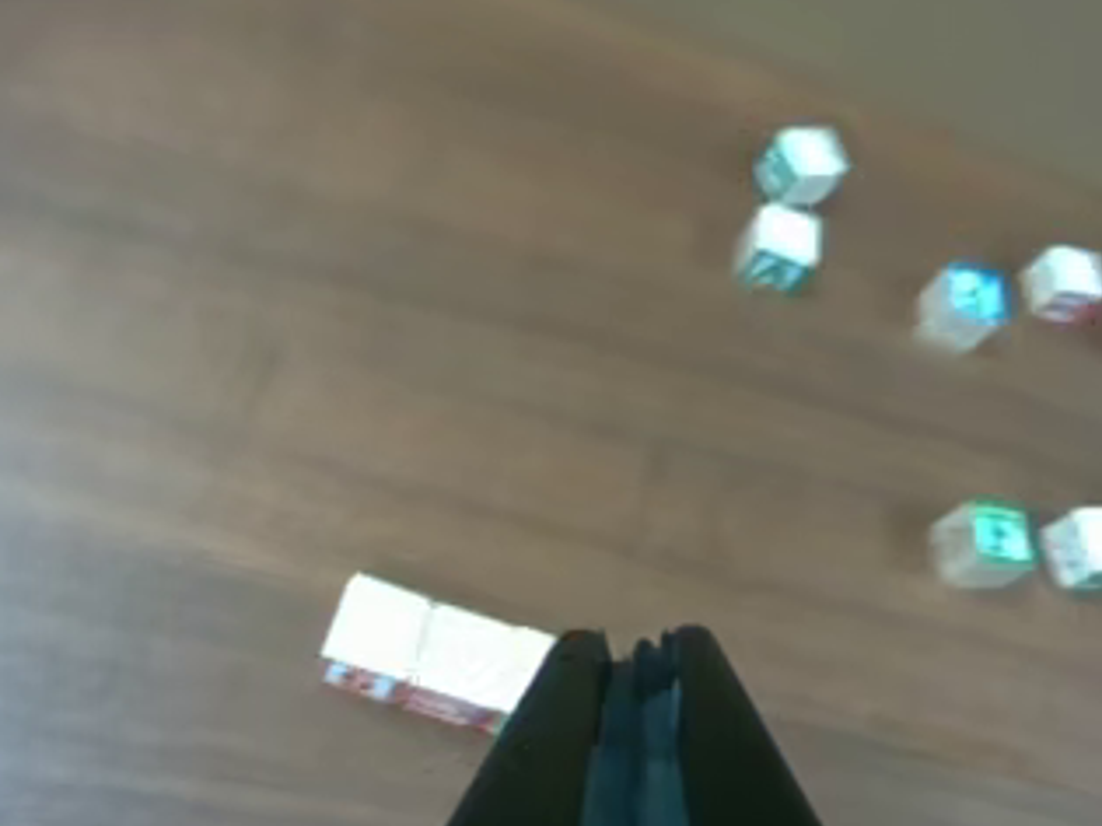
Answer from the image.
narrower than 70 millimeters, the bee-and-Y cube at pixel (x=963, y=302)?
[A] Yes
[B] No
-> [A]
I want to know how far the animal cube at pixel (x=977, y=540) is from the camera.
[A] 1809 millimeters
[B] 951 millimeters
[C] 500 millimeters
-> [C]
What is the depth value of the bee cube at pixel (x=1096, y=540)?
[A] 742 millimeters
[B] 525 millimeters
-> [B]
